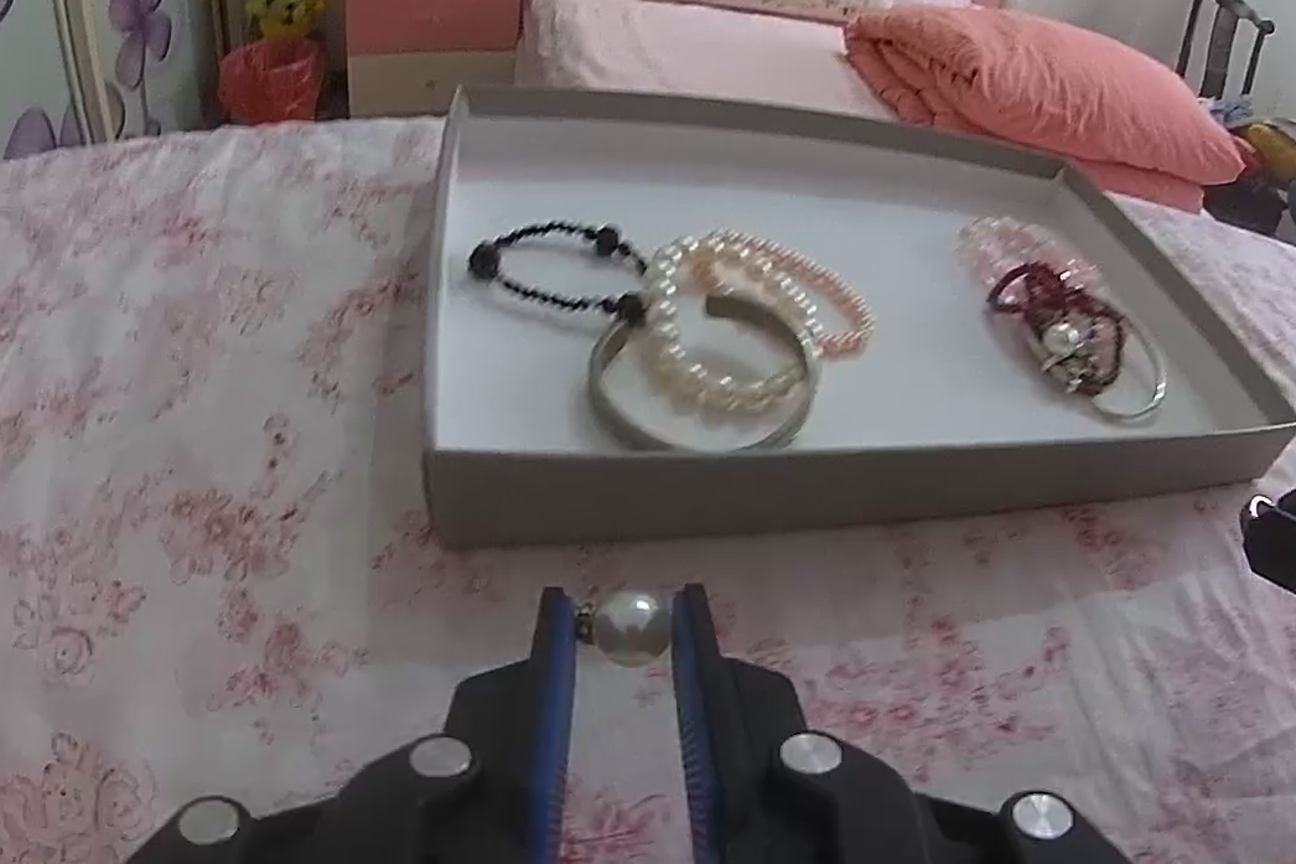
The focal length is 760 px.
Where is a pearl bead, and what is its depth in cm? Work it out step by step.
Position in the image: (630, 626)
Edge pixels: (630, 590), (630, 667)
Apparent size = 667 − 590 = 77 px
Actual size ≈ 1.3 cm
Depth = focal length × actual size / apparent size = 760 × 1.3 / 77 = 12.8 cm
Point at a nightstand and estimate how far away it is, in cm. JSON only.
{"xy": [424, 34], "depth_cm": 163.9}
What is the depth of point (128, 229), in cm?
26.1
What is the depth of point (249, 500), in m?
0.182
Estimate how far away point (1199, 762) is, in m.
0.154
